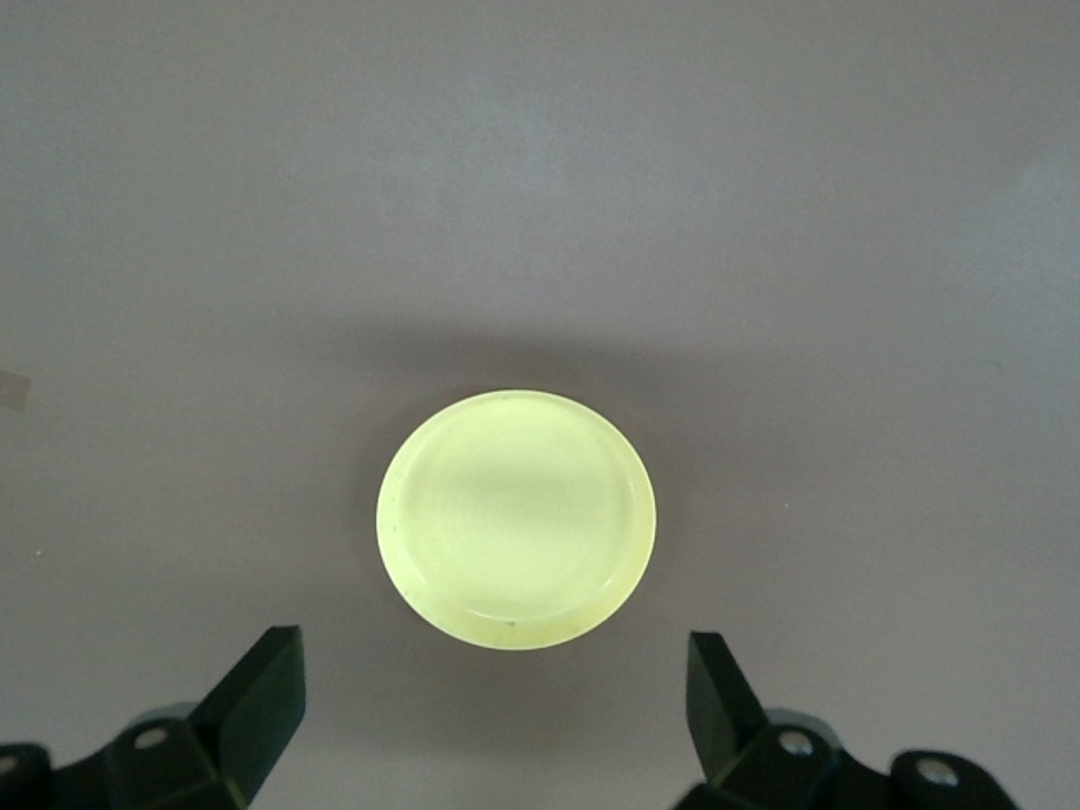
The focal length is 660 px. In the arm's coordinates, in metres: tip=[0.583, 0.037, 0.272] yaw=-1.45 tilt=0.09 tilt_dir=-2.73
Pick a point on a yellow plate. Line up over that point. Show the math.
Yellow plate: pixel (515, 518)
Going straight down, the gripper lands at: (512, 414)
Gap right in the picture ≈ 0.000 m
Gap up in the picture ≈ -0.075 m
Picture right, in the arm's axes = (cos(yaw), sin(yaw)) = (cos(-1.45), sin(-1.45)) = (0.121, -0.993)
Picture up, in the arm's axes = (-sin(yaw), cos(yaw)) = (0.993, 0.121)
Move = gap right * picture right + gap up * picture up = 0.000 * (0.121, -0.993) + (-0.075) * (0.993, 0.121) = (-0.074, -0.009) m
Goal = tip + move = (0.583, 0.037) + (-0.074, -0.009) = (0.509, 0.028) m
Distance to move = sqrt((-0.074)^2 + (-0.009)^2) = 0.075 m
Lined up before the move (within 0.02 m)? 0.075 >= 0.02, so no
